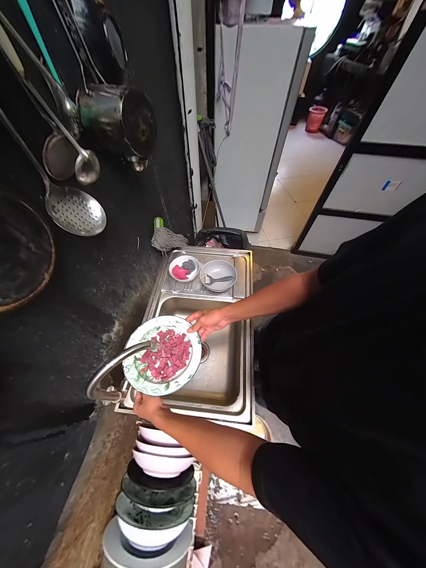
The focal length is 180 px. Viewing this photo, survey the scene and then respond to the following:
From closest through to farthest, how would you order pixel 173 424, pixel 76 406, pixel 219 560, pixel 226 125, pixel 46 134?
pixel 46 134
pixel 173 424
pixel 76 406
pixel 219 560
pixel 226 125

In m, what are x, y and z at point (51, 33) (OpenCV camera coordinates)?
(-0.297, -0.461, 0.331)

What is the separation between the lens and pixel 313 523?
0.195 m

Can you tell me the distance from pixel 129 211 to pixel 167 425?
66.1 centimetres

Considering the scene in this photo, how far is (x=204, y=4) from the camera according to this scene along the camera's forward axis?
70.4 cm

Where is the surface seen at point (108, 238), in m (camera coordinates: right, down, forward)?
(-0.321, -0.139, 0.553)

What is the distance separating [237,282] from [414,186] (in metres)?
1.478

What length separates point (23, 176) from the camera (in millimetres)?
309

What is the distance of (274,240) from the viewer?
6.874 ft

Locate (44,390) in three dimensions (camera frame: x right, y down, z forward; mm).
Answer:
(-392, 246, 418)

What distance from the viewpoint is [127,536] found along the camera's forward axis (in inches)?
17.52

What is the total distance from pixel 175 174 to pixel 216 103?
0.574 m

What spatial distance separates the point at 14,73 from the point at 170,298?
71.9cm

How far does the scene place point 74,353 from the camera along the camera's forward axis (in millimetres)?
482

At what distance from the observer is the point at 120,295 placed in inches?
25.98

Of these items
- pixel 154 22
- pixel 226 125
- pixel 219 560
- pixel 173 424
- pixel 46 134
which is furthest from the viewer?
pixel 226 125

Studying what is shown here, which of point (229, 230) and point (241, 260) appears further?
point (229, 230)

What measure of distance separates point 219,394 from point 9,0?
3.584 ft

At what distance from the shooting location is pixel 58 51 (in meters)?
0.350

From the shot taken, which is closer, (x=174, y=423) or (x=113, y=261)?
(x=174, y=423)

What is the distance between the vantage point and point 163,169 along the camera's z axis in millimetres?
907

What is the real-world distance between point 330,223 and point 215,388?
1651mm

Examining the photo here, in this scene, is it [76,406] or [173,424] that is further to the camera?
[76,406]
